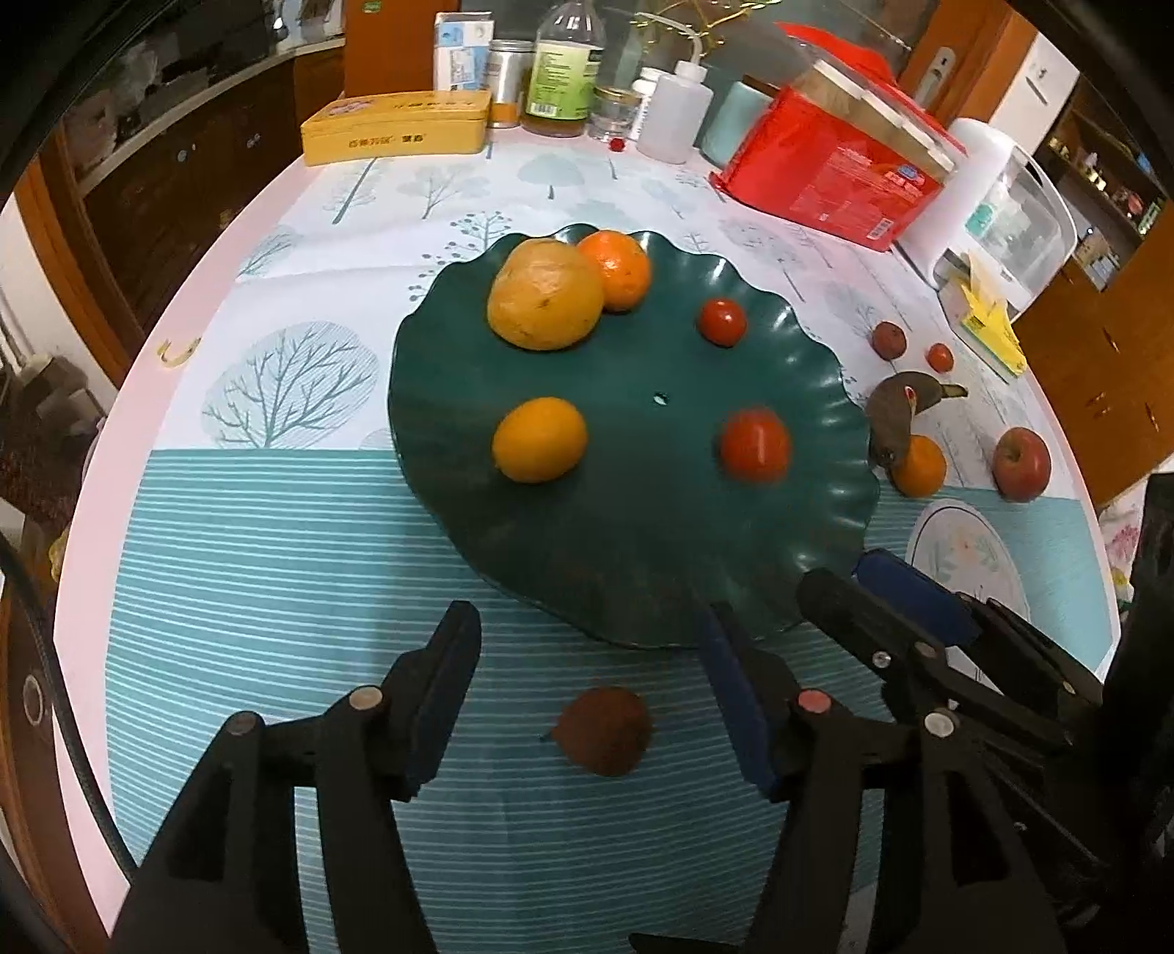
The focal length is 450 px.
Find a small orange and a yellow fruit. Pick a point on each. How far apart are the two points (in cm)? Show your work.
Small orange: at (625, 266), depth ≈ 21.0 cm
Yellow fruit: at (540, 439), depth ≈ 16.1 cm
Gap across the image ≈ 10.4 cm
Depth gap = 21.0 - 16.1 = 4.9 cm
Straight-line distance = √(gap across the image² + depth gap²) = √(10.4² + 4.9²) = 11.5 cm
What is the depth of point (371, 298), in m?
0.217
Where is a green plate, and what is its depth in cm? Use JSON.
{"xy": [646, 531], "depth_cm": 18.3}
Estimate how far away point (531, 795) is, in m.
0.133
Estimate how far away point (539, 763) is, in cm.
13.9
